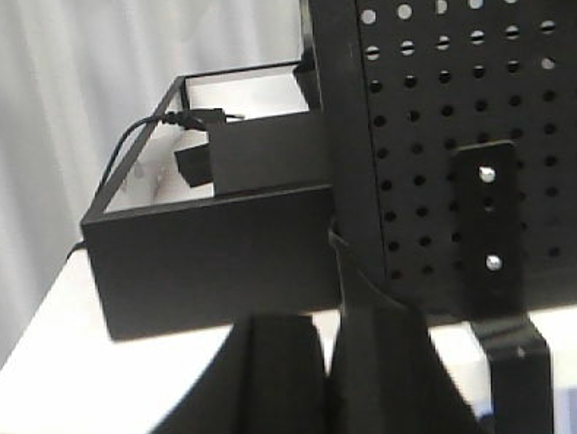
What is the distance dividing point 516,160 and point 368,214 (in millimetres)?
74

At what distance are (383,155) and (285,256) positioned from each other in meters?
0.09

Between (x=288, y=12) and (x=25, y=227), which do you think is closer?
(x=288, y=12)

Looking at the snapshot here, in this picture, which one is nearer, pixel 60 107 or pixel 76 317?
pixel 76 317

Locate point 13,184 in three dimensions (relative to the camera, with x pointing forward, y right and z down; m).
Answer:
(1.090, -0.403, -0.049)

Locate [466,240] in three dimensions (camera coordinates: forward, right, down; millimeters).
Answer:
(347, 87, 11)

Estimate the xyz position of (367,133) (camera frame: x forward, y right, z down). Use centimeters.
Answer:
(32.9, 3.7, -3.8)

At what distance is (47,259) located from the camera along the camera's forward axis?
114.9 centimetres

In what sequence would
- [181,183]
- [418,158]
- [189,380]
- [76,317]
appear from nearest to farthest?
[418,158]
[189,380]
[76,317]
[181,183]

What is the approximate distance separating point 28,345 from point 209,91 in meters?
0.39

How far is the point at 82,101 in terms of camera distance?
1040 mm

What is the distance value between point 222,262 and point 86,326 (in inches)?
3.83

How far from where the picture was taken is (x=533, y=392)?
13.51 inches

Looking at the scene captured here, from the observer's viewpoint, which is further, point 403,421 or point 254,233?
point 254,233

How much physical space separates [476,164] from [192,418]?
0.893ft

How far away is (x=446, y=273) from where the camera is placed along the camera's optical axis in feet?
1.17

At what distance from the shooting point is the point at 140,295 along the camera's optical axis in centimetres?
39.2

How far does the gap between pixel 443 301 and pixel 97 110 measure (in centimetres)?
80.6

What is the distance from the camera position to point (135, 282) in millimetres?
389

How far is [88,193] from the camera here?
112.2 centimetres

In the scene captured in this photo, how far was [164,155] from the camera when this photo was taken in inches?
22.82

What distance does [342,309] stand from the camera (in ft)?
1.22

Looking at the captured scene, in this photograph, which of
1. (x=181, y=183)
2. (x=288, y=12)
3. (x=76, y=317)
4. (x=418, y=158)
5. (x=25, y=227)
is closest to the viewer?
(x=418, y=158)
